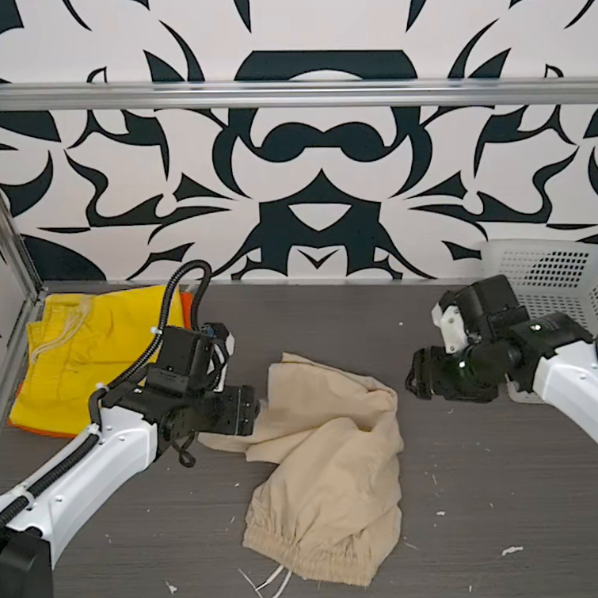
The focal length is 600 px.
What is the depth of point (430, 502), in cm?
94.0
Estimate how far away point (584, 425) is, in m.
0.572
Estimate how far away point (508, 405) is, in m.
1.059
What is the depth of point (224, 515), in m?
0.929
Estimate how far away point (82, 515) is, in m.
0.527
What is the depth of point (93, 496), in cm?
53.0
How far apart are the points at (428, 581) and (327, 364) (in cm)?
37.3
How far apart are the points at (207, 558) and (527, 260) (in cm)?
82.6
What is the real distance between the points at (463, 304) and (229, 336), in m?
0.317
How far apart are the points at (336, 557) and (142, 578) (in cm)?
28.1
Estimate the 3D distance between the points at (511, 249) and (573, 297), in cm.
17.2
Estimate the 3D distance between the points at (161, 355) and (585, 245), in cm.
90.6
